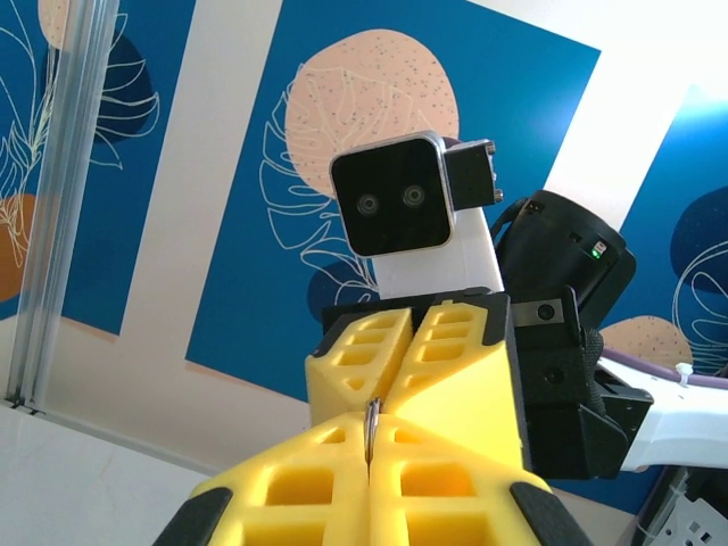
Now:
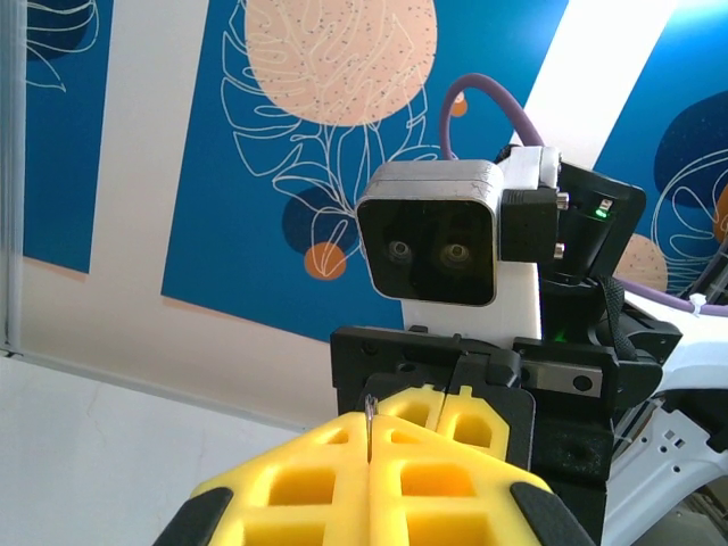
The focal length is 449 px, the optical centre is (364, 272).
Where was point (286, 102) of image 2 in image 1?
[317, 183]
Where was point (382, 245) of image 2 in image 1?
moved
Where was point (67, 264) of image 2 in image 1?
[100, 325]
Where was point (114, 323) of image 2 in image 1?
[136, 386]
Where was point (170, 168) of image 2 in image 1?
[206, 239]
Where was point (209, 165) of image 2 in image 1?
[243, 238]
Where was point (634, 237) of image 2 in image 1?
[655, 320]
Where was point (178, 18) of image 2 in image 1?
[227, 110]
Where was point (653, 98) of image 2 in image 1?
[664, 188]
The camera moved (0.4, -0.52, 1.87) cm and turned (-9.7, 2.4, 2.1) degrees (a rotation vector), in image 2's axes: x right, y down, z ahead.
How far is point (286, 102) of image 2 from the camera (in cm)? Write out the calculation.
Match in image 1: (317, 183)
Lens distortion: small
With the camera's turn undone = (317, 183) rotated by (9.7, -2.4, -2.1) degrees = (290, 102)
Shift in x = 290 − 286 = 4 px, too small to triangulate
Depth ≈ 58.3 cm
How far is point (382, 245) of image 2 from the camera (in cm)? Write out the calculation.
Match in image 1: it moved, so can't triangulate
Depth ≈ 14.9 cm
